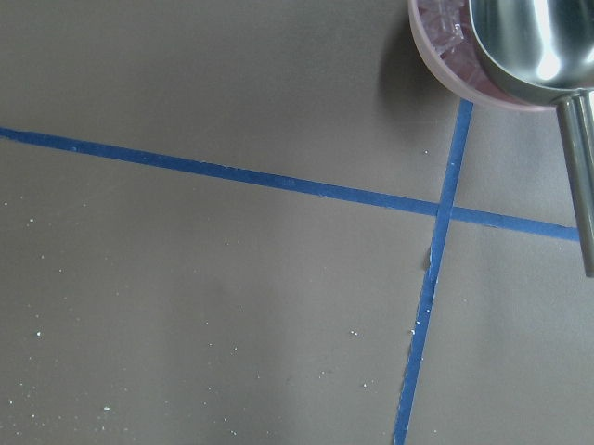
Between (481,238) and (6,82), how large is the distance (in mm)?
385

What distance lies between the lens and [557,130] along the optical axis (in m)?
0.32

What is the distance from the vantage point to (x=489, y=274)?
32.6 centimetres

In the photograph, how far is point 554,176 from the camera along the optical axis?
1.051 ft

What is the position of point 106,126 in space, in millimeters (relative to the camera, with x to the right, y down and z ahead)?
(-148, -73, 332)

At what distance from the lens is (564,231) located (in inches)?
12.67

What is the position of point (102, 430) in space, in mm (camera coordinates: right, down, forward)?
(-158, 169, 345)

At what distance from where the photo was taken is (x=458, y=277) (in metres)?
0.33

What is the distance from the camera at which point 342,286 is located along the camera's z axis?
1.085ft

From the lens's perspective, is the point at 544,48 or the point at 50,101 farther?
the point at 50,101

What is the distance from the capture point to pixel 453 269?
32.7 cm

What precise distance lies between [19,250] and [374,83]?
307 mm

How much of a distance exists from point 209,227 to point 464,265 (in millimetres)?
198

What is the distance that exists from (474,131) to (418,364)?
183 millimetres

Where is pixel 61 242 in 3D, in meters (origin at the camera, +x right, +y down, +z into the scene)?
(-0.186, 0.017, 0.338)

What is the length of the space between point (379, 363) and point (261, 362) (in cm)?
9.2

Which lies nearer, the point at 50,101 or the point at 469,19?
the point at 469,19

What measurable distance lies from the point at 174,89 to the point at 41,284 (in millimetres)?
187

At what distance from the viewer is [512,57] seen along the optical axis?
0.763ft

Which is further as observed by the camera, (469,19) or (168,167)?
(168,167)

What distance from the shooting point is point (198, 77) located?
0.33 meters
